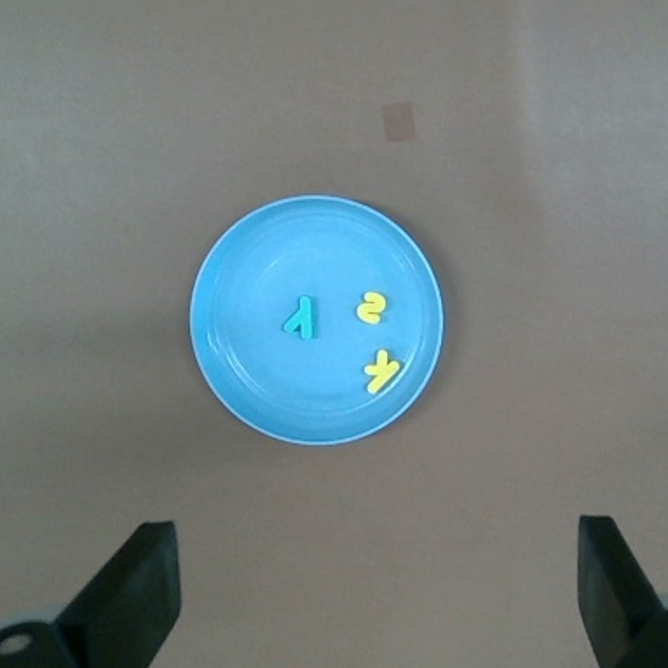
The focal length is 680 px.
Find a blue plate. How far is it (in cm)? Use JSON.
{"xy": [288, 330], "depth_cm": 54.6}
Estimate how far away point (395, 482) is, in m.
0.566
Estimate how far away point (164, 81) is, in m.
0.532
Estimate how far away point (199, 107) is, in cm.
53.5
